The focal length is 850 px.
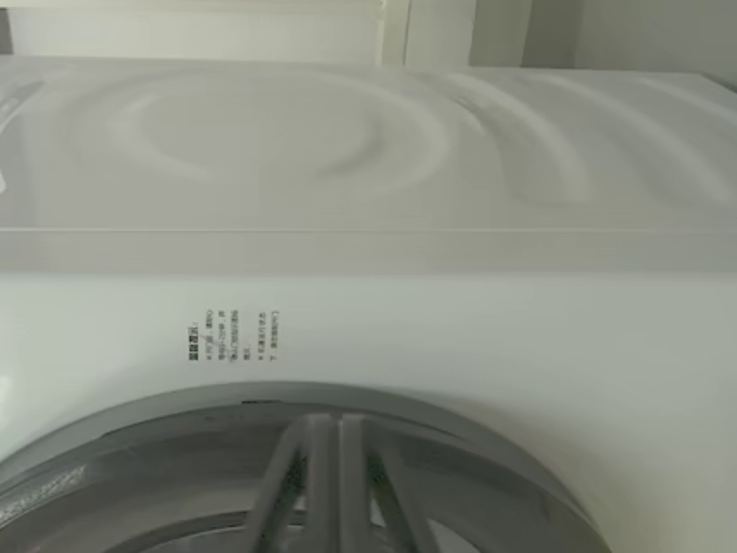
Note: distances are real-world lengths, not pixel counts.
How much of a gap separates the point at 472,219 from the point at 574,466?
0.150 metres

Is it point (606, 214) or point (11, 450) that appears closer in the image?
point (11, 450)

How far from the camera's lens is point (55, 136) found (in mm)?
561

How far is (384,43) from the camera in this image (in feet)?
4.195

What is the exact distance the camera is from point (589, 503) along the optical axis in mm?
491

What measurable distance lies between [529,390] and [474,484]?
59 mm

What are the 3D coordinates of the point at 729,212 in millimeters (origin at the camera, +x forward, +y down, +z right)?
(521, -36, 212)

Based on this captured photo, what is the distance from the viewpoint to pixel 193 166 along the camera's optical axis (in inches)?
20.86

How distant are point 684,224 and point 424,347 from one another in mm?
176

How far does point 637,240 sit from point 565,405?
0.323ft

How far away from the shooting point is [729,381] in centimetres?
46.9

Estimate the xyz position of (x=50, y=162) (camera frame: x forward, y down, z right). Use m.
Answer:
(0.520, -0.070, -0.198)

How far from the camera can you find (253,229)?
45.3 cm

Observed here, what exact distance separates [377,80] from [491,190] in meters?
0.244

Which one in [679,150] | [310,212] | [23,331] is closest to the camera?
[23,331]

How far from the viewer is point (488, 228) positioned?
1.552 feet

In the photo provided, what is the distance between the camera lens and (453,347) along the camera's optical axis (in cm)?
43.5

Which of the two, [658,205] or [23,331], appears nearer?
[23,331]

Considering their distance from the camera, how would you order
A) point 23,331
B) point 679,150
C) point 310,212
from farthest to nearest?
1. point 679,150
2. point 310,212
3. point 23,331

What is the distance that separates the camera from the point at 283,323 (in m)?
0.414

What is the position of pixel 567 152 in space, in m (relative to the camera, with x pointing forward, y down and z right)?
(0.600, -0.083, 0.133)

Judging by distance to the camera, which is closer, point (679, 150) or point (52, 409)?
point (52, 409)

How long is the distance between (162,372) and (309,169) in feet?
0.591
